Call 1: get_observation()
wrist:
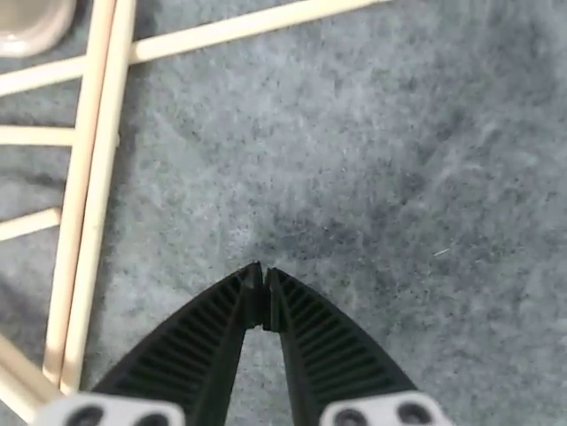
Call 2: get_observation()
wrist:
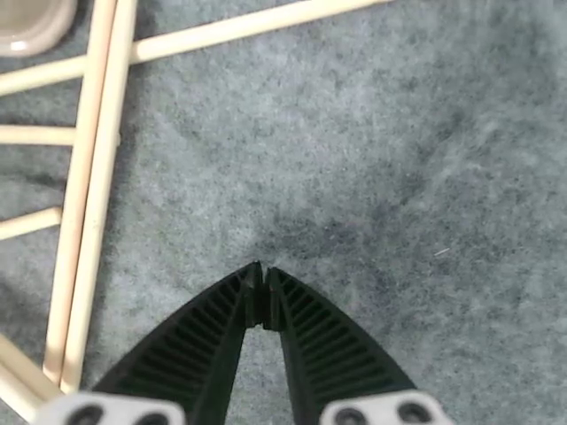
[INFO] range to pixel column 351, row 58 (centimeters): 12.7
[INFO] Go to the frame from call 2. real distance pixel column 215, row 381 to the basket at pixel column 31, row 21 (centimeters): 11.3
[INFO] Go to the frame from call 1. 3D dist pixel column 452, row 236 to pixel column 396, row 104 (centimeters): 4.6
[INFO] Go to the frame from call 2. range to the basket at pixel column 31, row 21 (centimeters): 11.5
